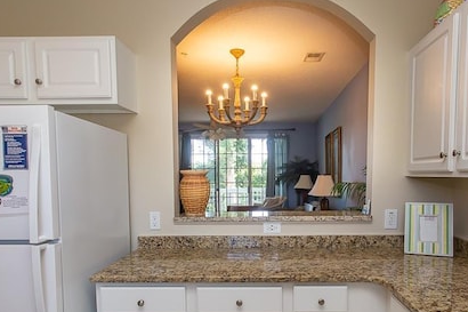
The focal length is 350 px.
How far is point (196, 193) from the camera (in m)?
2.186
